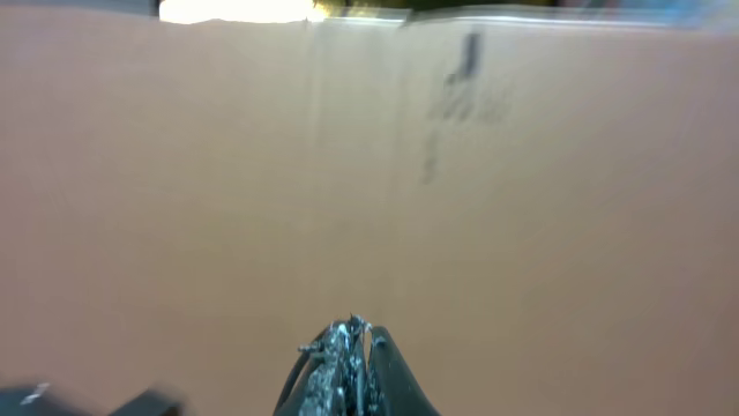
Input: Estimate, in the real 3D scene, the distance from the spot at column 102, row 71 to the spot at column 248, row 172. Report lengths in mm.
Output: 324 millimetres.
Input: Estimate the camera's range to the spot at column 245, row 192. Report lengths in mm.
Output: 635 millimetres.
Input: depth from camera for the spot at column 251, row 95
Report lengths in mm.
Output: 619 millimetres.
